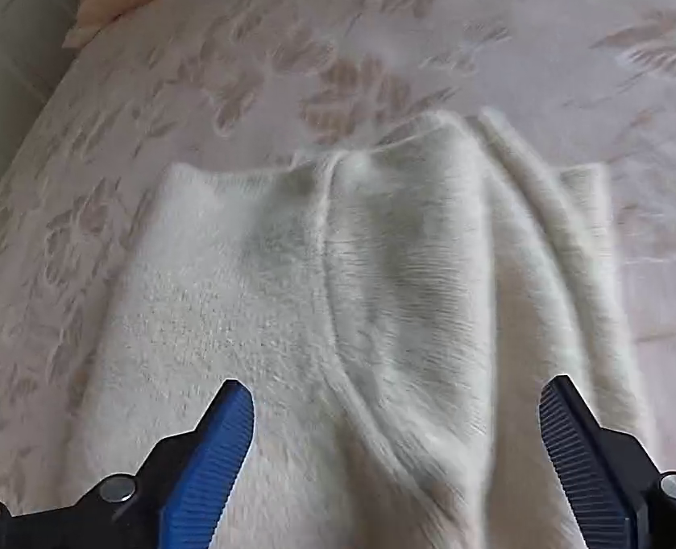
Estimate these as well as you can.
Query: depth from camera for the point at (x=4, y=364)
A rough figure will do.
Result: Somewhere near 43 centimeters.
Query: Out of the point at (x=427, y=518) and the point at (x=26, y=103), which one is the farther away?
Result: Probably the point at (x=26, y=103).
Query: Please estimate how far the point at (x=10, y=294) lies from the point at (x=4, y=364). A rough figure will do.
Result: I get 11 centimeters.
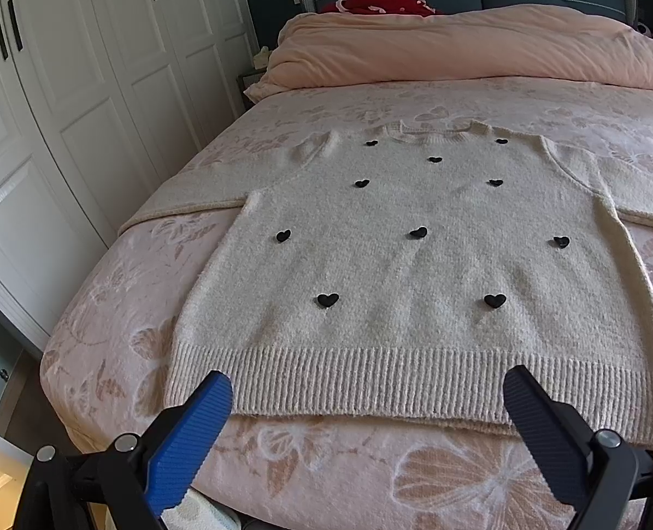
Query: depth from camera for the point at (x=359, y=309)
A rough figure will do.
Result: Somewhere near 29 centimeters.
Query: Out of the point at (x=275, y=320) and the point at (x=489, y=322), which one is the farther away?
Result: Probably the point at (x=275, y=320).
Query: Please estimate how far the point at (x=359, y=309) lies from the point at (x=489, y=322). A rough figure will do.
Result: I get 11 centimeters.
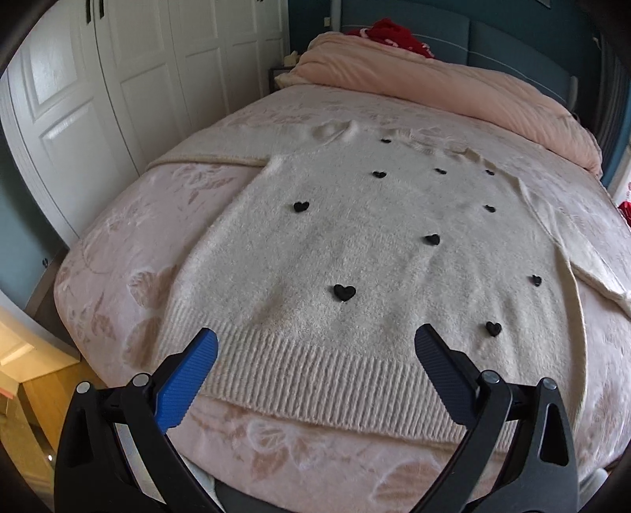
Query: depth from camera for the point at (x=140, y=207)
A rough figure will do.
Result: Somewhere near 30 centimeters.
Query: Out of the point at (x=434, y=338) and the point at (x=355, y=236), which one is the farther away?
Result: Probably the point at (x=355, y=236).
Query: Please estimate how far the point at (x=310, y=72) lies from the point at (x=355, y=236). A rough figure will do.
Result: I get 94 centimeters.
